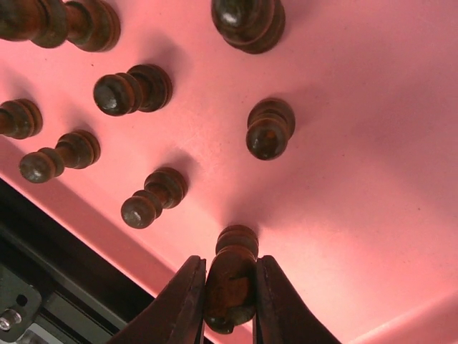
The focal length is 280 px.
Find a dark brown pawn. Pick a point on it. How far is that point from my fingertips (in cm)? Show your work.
Where the fingertips would meet: pixel (232, 271), depth ≈ 9.5 cm
Dark brown pawn: pixel (76, 150), depth ≈ 10.5 cm
Forward = object depth - fingertip depth = 10.5 - 9.5 = 1.0 cm
Right of the fingertips ≈ -5.9 cm
Down from the fingertips ≈ -4.2 cm
Straight-line distance = sqrt(forward^2 + right^2 + down^2) = sqrt(1.0^2 + (-5.9)^2 + (-4.2)^2) = 7.3 cm
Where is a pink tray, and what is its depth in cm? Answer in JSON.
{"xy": [353, 211], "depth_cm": 10.0}
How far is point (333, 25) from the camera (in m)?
0.080
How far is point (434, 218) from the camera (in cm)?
9.4
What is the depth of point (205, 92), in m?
0.096
